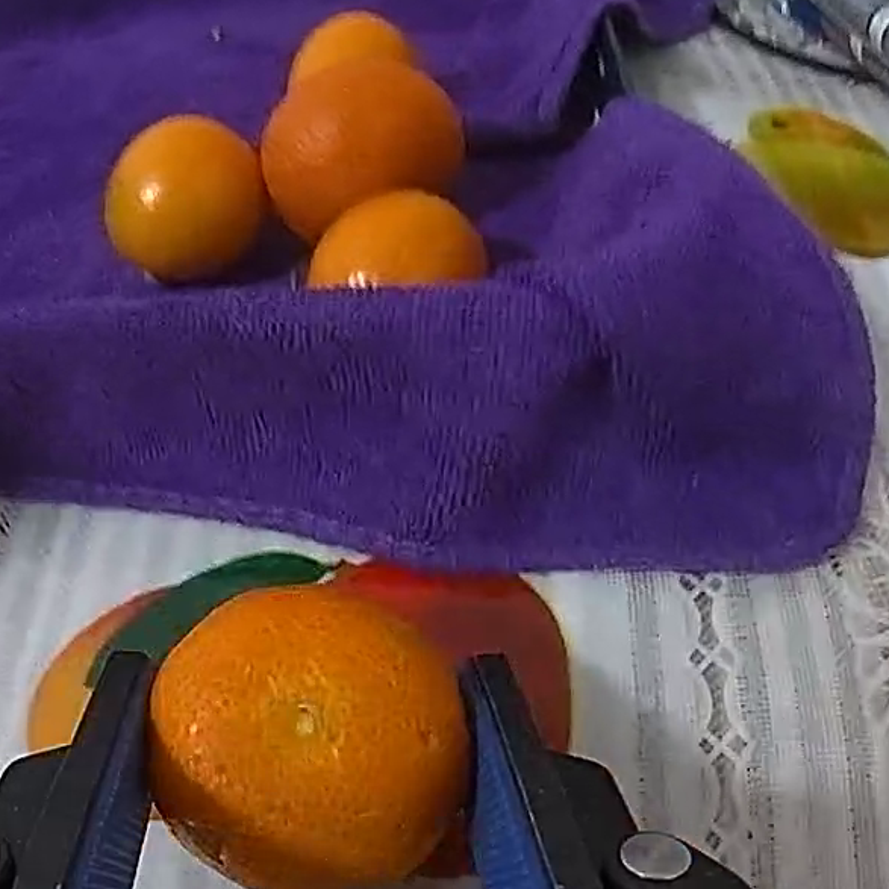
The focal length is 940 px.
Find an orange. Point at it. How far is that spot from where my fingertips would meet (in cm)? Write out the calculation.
Where the fingertips would meet: at (315, 699), depth: about 12.9 cm
Orange: at (309, 741), depth: about 9.7 cm
Forward = object depth - fingertip depth = 9.7 - 12.9 = -3.2 cm
Right of the fingertips: about -0.1 cm
Down from the fingertips: about -0.4 cm
Total distance = sqrt(forward^2 + right^2 + down^2) = sqrt((-3.2)^2 + (-0.1)^2 + (-0.4)^2) = 3.2 cm
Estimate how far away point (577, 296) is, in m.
0.12
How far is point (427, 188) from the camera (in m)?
0.17
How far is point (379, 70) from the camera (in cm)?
17.4
